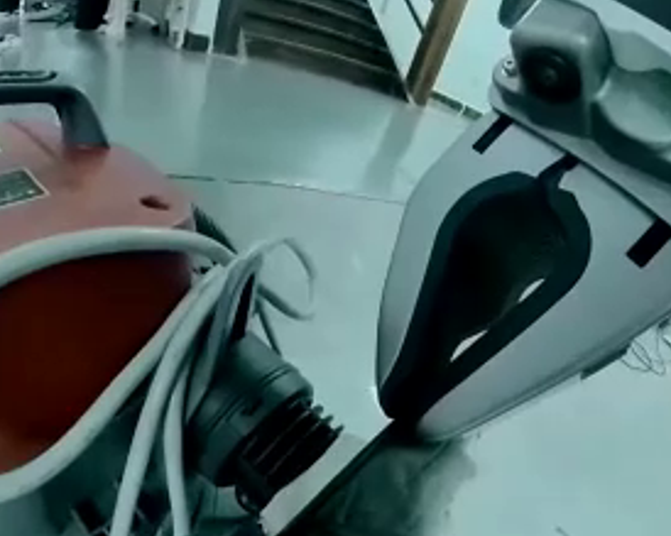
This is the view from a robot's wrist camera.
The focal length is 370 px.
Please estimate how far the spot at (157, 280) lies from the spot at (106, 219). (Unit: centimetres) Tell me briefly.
Just about 2.8 centimeters.
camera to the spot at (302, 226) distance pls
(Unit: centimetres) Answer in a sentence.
The depth is 50.2 centimeters.
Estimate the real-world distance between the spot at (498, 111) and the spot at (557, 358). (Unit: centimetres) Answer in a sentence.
They're about 9.2 centimeters apart.
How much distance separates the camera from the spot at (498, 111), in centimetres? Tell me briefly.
13.9 centimeters, roughly.
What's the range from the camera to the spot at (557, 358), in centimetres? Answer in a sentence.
It's 10.2 centimeters away.
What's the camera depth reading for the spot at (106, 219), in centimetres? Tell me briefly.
Close to 11.4 centimeters.
